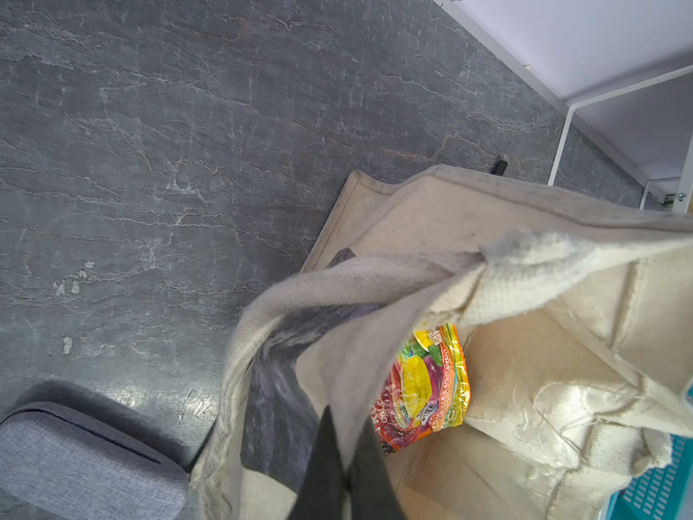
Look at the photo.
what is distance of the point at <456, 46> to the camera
39.0cm.
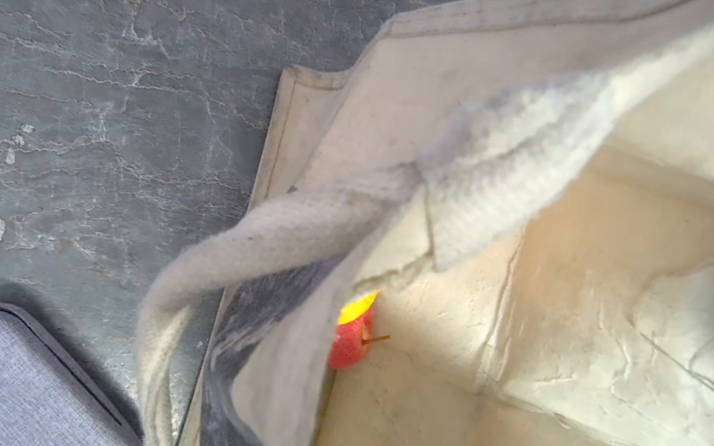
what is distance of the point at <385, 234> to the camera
8.3cm.
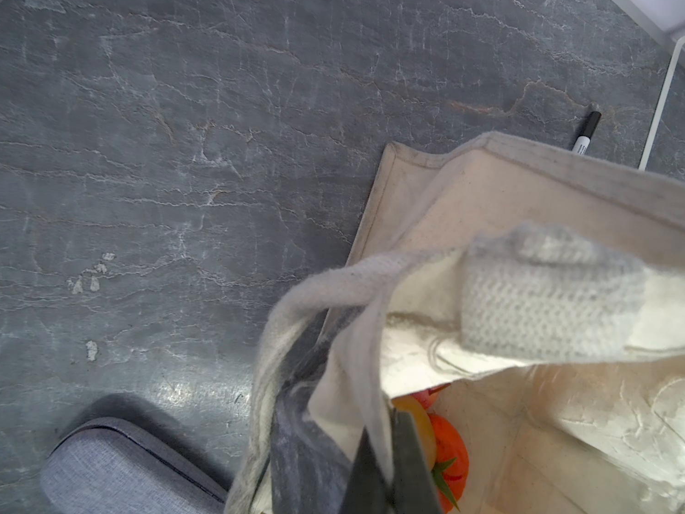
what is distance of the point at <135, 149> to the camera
25.2cm.
